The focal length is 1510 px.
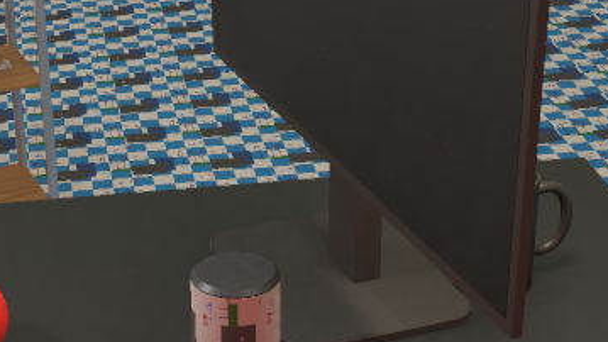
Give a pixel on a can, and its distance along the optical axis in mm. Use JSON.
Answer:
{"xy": [236, 339], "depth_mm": 1095}

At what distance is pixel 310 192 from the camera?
4.930 feet

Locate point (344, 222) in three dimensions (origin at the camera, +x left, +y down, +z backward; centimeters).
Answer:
(-3.5, 4.5, -131.4)

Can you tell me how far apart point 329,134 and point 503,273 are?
11.42 inches

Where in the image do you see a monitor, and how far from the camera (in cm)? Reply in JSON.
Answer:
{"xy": [392, 39], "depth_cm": 114.2}

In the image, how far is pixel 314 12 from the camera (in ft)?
4.18

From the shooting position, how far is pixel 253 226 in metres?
1.42

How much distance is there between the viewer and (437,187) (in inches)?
43.74

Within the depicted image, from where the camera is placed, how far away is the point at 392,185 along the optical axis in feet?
3.89

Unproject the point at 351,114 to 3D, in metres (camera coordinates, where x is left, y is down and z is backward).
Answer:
(-0.038, -0.046, -1.236)

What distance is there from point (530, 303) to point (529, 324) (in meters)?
0.03

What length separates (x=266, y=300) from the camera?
1092mm

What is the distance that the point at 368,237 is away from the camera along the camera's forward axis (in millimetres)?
1304

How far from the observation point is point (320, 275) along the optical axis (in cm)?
133.1
